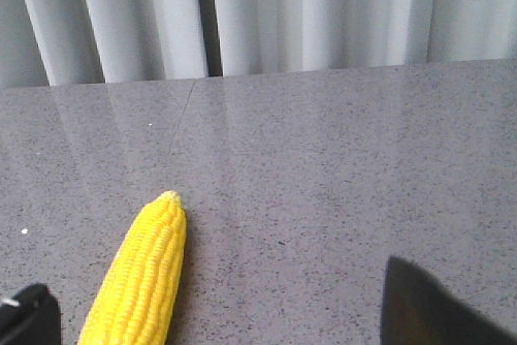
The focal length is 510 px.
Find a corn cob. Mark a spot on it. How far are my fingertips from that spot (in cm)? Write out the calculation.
Where the fingertips would meet: at (227, 316), depth ≈ 11.7 cm
Corn cob: at (127, 323), depth ≈ 30.2 cm
Ahead = object depth - fingertip depth = 30.2 - 11.7 = 18.5 cm
Right of the fingertips ≈ -5.5 cm
Down from the fingertips ≈ 5.5 cm
Total distance = √(ahead² + right² + down²) = √(18.5² + (-5.5)² + 5.5²) = 20.1 cm
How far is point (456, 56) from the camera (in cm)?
70.1
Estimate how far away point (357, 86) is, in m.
0.646
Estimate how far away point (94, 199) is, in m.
0.497
